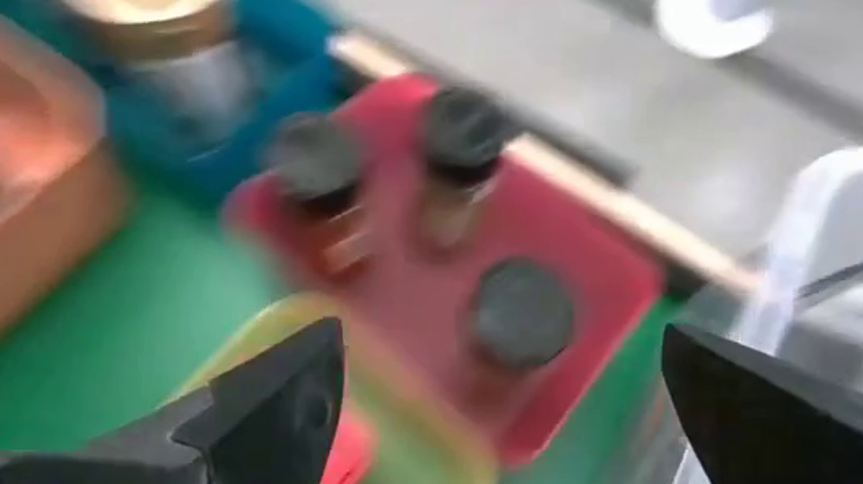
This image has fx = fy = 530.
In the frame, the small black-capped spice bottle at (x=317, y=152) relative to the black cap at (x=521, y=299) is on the left.
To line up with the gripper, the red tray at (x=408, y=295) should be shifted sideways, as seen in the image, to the right.
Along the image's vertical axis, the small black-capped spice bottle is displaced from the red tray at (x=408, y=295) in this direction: up.
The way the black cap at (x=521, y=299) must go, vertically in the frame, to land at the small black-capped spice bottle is up.
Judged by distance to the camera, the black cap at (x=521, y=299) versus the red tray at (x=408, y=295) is closer.
